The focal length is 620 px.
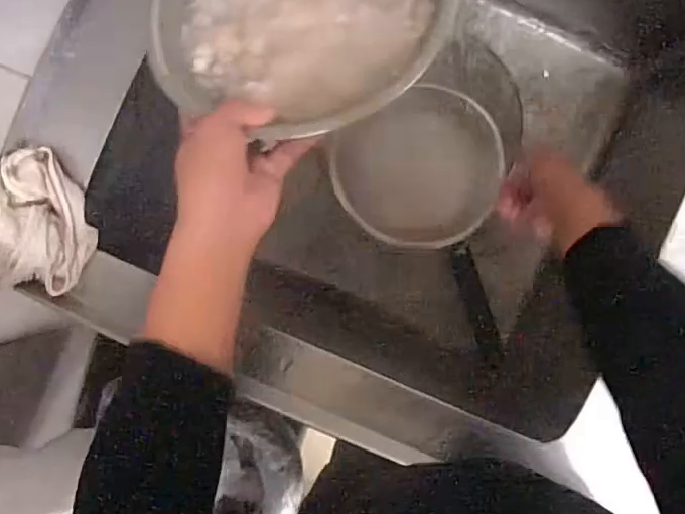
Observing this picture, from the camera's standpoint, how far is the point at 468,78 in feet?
2.577

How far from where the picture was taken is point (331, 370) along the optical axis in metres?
0.561

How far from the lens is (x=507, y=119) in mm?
780

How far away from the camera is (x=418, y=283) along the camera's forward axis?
812mm

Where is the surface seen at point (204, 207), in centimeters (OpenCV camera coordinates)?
(-9.3, -3.6, 41.3)

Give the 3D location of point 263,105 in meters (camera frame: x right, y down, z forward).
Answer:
(-0.061, -0.115, 0.460)

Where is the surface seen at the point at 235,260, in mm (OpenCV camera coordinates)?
(-73, 1, 423)

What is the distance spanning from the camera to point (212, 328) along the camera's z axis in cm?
40.4

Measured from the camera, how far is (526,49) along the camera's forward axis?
0.859 m

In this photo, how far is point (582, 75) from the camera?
2.734ft

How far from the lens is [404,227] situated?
0.813m

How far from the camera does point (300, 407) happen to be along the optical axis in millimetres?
561
